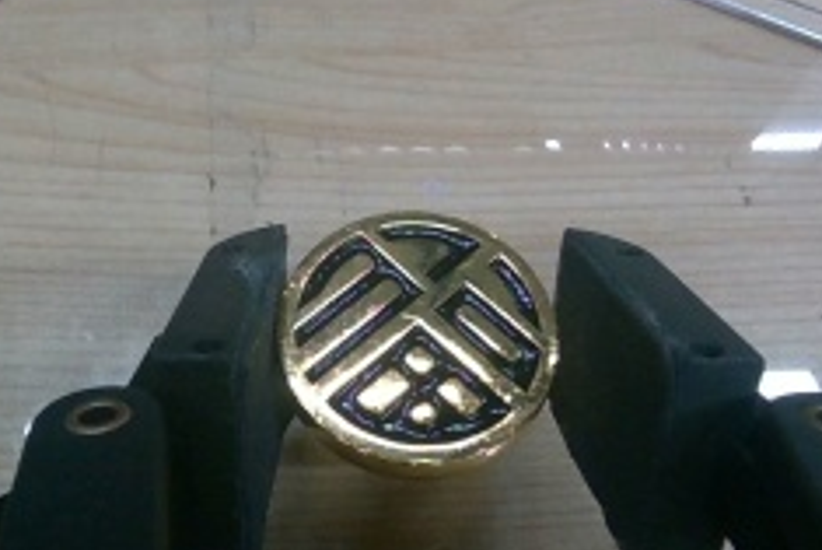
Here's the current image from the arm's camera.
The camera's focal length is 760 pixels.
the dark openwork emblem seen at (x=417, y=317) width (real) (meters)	0.031
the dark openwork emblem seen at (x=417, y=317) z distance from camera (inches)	3.4
